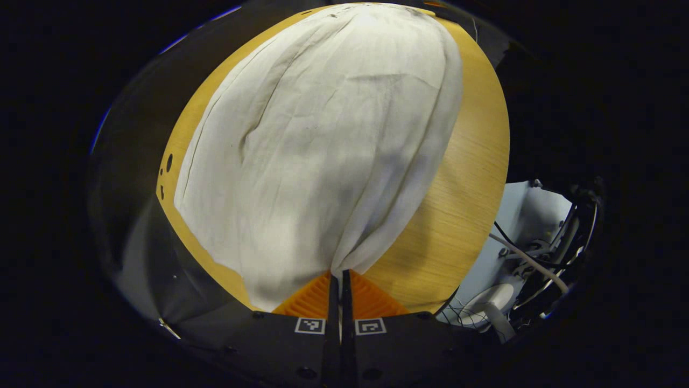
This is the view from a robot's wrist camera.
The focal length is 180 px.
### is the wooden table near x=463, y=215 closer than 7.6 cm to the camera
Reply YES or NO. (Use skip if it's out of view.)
NO

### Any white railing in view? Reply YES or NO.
NO

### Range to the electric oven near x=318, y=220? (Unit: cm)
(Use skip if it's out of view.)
skip

